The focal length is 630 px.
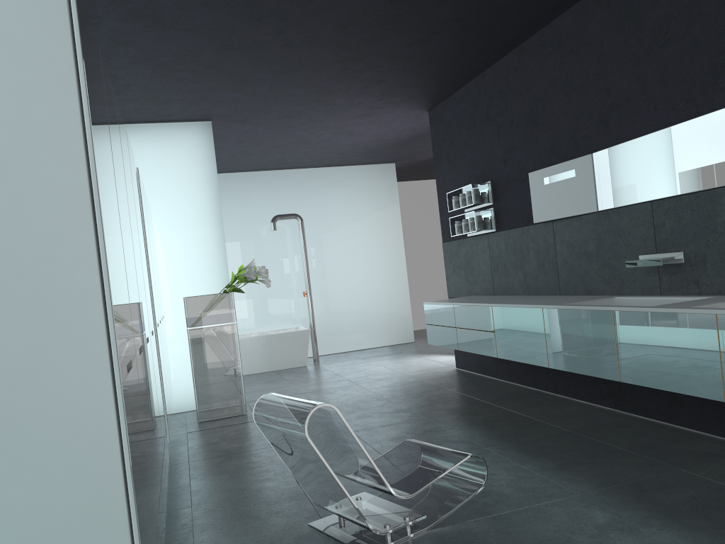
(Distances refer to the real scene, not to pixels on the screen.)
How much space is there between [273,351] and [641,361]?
7.64 m

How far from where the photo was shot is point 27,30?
72.7 inches

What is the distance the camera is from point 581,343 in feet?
16.5

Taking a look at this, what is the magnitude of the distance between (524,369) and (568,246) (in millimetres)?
1780

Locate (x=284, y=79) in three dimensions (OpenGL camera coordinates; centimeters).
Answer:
(-87, 230, -701)

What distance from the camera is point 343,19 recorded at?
18.2 ft

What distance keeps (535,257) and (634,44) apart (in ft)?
7.95

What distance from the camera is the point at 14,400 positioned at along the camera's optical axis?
1820mm

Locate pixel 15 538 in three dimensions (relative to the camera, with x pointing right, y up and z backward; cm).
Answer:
(-100, -73, -182)

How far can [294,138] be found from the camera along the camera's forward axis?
9924mm

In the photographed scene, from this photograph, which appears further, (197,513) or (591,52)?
(591,52)

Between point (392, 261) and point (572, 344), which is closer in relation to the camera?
point (572, 344)

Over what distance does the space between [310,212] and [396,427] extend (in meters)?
7.18

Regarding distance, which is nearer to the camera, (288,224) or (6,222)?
(6,222)

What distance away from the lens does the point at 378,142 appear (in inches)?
429

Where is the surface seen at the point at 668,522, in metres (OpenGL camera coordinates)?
(1.66, -1.29, -3.42)

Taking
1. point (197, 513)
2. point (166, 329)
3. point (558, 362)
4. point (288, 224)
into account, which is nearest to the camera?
point (197, 513)

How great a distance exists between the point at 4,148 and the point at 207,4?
3.65 metres

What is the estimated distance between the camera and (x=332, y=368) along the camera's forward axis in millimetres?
10661

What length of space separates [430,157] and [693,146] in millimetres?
8603

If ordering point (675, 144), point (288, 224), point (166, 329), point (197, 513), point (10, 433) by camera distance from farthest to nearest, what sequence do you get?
point (288, 224) → point (166, 329) → point (675, 144) → point (197, 513) → point (10, 433)

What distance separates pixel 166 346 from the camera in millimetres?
7229

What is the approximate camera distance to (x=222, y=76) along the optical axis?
6.69 m
